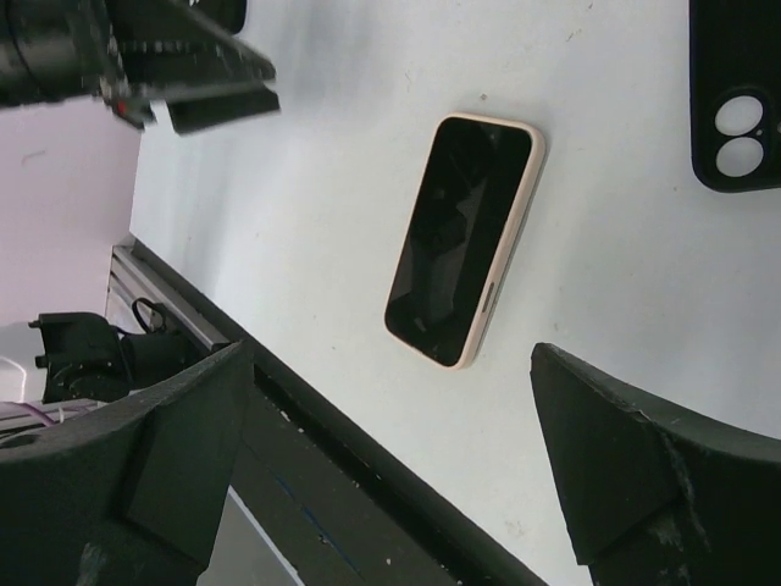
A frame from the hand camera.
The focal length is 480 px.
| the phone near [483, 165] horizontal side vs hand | Right. |
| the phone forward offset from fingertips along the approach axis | 152 millimeters. |
